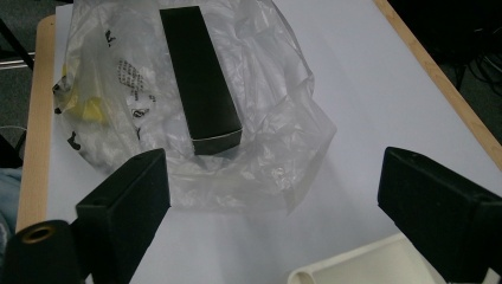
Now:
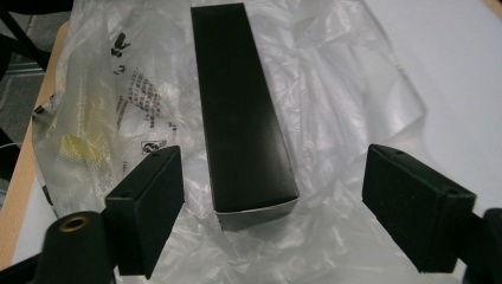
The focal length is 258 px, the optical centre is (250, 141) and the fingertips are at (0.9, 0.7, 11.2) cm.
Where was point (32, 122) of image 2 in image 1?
[53, 95]
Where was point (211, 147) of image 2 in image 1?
[185, 105]
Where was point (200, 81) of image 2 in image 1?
[174, 64]
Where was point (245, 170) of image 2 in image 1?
[209, 115]
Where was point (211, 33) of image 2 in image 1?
[177, 29]
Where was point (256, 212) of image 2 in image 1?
[217, 138]
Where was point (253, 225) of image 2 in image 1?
[216, 153]
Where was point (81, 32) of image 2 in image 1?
[81, 30]
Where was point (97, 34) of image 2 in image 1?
[95, 32]
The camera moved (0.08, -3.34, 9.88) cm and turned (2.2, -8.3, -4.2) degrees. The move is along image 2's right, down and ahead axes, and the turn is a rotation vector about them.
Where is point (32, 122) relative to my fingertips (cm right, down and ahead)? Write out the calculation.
Same point in image 1: (53, 95)
Lens distortion: small
Corrected for the turn = (53, 95) rotated by (-2.2, 8.3, 4.2) degrees = (111, 97)
Disparity in x = 111 - 32 = 79 px
Pixels from centre = 111 - 250 = -139 px
Depth = (focal length * move right - pixels from centre * move ahead) / disparity = (258 * 0.08 - (-139) * 9.88) / 79 = (20.64 - (-1373.32)) / 79 = 1393.96 / 79 = 17.6 cm
Right of the camera = (x - centre x) * depth / focal length = (32 - 250) * 17.6 / 258 = -14.9 cm
Down from the camera = (y - centre y) * depth / focal length = (122 - 141) * 17.6 / 258 = -1.3 cm
From the fingertips = (right, down, depth) - fingertips = (-14.9, -1.3, 17.6) - (0.9, 0.7, 11.2) = (-15.8, -2.0, 6.4) cm
Between the fingers? no
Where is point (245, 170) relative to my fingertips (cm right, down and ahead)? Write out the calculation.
Same point in image 1: (209, 115)
Lens distortion: small
Corrected for the turn = (209, 115) rotated by (-2.2, 8.3, 4.2) degrees = (248, 124)
Disparity in y = 124 - 170 = -46 px
Pixels from centre = 124 - 141 = -17 px
Depth = (focal length * move down - pixels from centre * move ahead) / disparity = (258 * (-3.34) - (-17) * 9.88) / (-46) = (-861.72 - (-167.96)) / (-46) = -693.76 / (-46) = 15.1 cm
Right of the camera = (x - centre x) * depth / focal length = (245 - 250) * 15.1 / 258 = -0.3 cm
Down from the camera = (y - centre y) * depth / focal length = (170 - 141) * 15.1 / 258 = 1.7 cm
From the fingertips = (right, down, depth) - fingertips = (-0.3, 1.7, 15.1) - (0.9, 0.7, 11.2) = (-1.2, 1.0, 3.9) cm
Between the fingers? no
